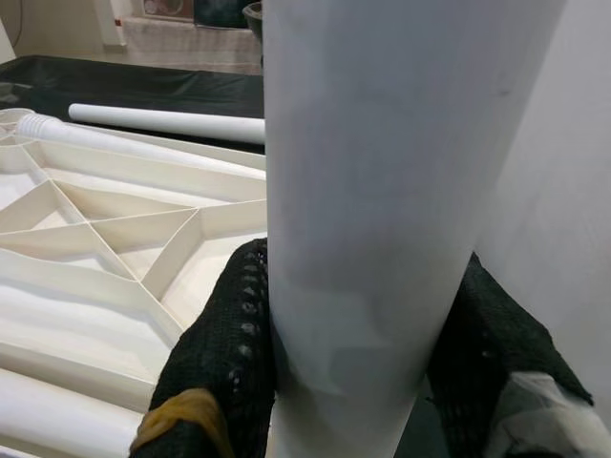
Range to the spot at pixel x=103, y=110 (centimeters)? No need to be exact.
51 centimeters

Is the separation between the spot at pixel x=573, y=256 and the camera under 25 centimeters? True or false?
false

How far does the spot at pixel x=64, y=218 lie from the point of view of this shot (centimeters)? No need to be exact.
37 centimeters

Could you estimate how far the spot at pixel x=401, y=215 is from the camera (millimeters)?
50 millimeters

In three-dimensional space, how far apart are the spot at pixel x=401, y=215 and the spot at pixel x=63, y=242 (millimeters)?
357 millimeters

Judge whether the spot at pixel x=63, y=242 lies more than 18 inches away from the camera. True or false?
false

